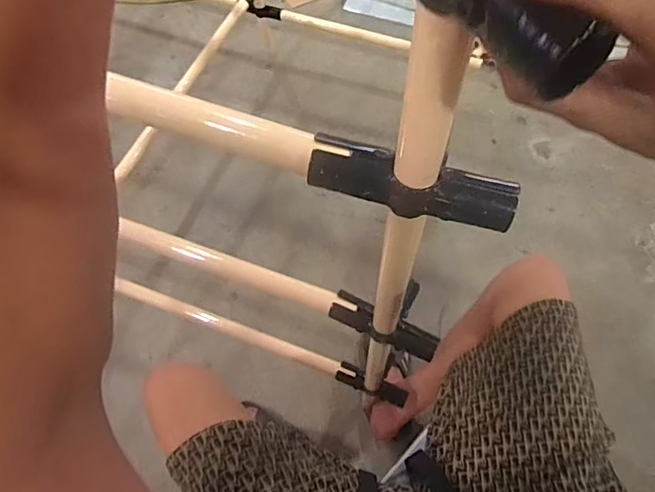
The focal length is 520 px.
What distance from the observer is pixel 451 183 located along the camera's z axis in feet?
1.029

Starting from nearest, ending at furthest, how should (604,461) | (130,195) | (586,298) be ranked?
(604,461) → (586,298) → (130,195)

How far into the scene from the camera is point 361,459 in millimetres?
1052

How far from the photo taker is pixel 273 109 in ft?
4.691

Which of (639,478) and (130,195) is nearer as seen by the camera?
(639,478)

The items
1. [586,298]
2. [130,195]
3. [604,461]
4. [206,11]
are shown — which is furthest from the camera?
[206,11]

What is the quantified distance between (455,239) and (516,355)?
2.023 feet

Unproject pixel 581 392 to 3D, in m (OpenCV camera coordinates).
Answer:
(0.314, 0.181, 0.620)

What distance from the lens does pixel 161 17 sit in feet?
5.365

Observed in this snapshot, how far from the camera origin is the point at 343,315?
0.611 m

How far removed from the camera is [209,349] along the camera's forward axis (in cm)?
113.9

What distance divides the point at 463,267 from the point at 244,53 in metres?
0.861

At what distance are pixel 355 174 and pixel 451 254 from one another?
946 mm

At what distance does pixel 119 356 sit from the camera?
111.8 centimetres

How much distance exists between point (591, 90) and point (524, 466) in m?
0.511

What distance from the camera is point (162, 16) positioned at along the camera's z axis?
164.0cm

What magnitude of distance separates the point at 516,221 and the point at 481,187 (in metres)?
1.000

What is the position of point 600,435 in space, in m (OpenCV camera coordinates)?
(0.329, 0.228, 0.603)

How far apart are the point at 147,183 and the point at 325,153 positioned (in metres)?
1.093

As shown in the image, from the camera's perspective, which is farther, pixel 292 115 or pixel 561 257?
pixel 292 115

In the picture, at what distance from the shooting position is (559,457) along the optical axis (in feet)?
1.902

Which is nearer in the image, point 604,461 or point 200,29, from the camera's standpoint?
point 604,461

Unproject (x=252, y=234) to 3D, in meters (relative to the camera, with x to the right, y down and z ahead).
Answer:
(-0.178, -0.029, 1.268)
